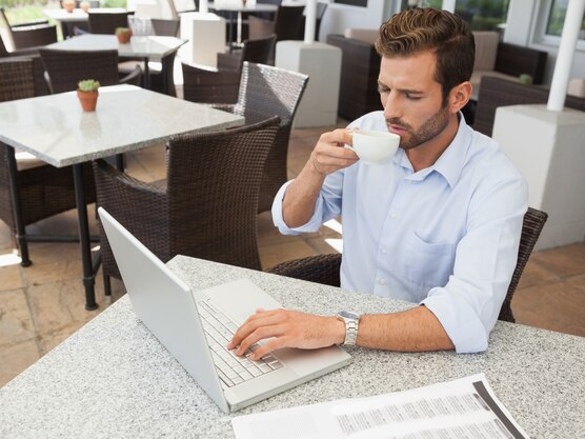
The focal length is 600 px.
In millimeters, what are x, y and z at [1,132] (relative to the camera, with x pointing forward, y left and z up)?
(2414, 1173, 352)

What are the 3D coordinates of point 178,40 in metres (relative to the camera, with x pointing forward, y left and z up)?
(5.29, 1.01, 1.58)

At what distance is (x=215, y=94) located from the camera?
15.3ft

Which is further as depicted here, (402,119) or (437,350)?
(402,119)

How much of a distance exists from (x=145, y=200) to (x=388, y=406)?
1579 mm

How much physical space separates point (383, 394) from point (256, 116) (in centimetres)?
259

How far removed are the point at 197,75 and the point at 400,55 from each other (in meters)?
3.51

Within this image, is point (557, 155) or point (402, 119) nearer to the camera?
point (402, 119)

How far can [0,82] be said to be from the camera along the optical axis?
3.22m

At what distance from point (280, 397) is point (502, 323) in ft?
1.81

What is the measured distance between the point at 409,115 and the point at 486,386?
0.66m

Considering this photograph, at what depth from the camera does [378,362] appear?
1.10 m

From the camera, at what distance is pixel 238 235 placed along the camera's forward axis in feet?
8.25

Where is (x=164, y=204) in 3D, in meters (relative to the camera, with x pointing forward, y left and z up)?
(2.27, 0.49, 0.06)

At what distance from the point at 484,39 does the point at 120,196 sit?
533 cm

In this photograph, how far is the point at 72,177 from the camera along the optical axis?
10.3 ft

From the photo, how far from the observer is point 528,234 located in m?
1.53

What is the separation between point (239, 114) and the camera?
3506mm

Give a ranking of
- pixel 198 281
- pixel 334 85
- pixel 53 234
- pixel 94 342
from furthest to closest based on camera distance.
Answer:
pixel 334 85 → pixel 53 234 → pixel 198 281 → pixel 94 342

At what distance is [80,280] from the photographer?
294cm

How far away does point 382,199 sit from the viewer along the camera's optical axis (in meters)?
1.60

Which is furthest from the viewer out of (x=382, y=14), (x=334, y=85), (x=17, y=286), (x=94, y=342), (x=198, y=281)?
(x=382, y=14)

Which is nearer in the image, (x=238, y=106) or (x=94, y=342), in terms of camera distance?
(x=94, y=342)
